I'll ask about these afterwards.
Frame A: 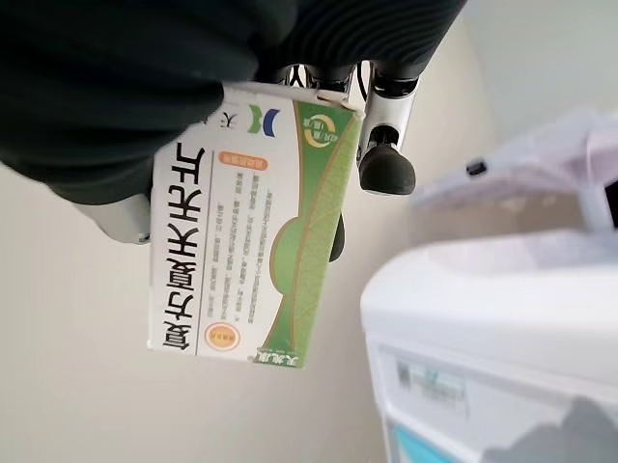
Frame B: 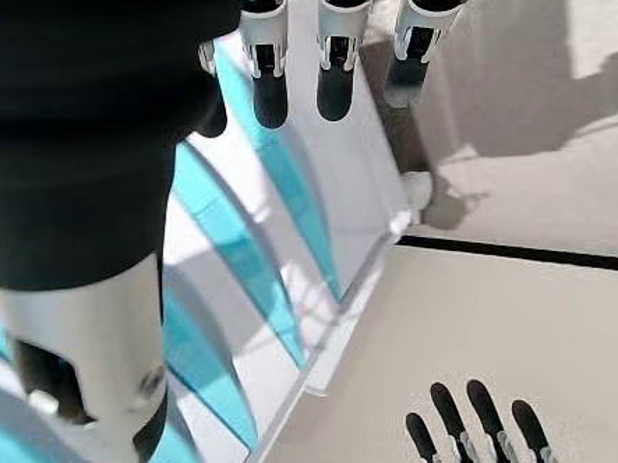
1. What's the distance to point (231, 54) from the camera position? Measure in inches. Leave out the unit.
19.2
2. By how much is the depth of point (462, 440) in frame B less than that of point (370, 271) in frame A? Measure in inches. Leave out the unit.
11.9
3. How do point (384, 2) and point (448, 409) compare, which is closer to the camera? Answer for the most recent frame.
point (448, 409)
